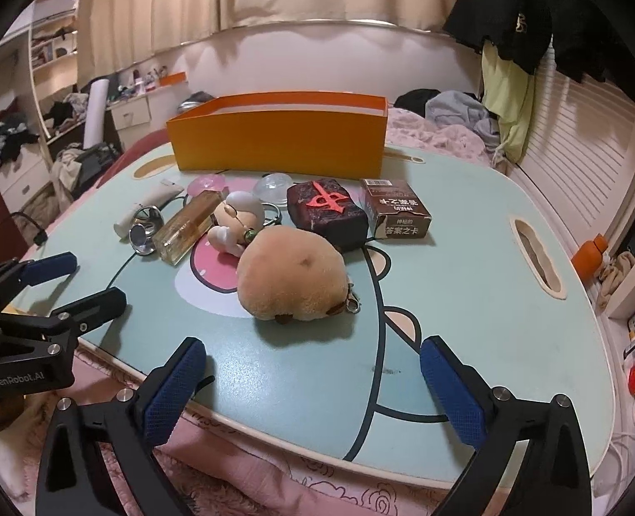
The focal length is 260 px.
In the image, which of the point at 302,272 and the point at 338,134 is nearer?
the point at 302,272

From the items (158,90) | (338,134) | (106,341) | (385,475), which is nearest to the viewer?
(385,475)

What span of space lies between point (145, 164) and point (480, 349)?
1.457 ft

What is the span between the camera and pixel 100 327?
114mm

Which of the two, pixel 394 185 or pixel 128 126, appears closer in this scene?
pixel 394 185

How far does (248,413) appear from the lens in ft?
0.30

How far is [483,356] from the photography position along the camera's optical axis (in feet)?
0.36

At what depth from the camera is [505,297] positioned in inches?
5.33

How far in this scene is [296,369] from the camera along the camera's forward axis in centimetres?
10.8

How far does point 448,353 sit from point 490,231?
15.2 centimetres

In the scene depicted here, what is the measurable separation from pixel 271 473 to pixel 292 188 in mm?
172

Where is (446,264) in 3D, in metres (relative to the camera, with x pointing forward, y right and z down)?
(0.157, 0.086, 0.004)

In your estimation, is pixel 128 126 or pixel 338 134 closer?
pixel 338 134

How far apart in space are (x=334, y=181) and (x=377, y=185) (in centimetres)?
3.6

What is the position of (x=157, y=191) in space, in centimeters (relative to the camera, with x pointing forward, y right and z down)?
(20.4, -15.2, -6.5)

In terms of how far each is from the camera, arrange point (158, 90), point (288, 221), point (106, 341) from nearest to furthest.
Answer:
point (106, 341)
point (288, 221)
point (158, 90)

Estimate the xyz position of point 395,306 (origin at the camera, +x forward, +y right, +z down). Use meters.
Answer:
(0.133, 0.043, 0.026)

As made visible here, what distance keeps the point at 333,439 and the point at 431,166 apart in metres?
0.30

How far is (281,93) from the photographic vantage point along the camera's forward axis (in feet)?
0.97

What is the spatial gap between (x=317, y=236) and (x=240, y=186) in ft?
0.44

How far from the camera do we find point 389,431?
8.6cm

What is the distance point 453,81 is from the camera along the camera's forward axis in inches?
41.46

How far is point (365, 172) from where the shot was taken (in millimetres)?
226
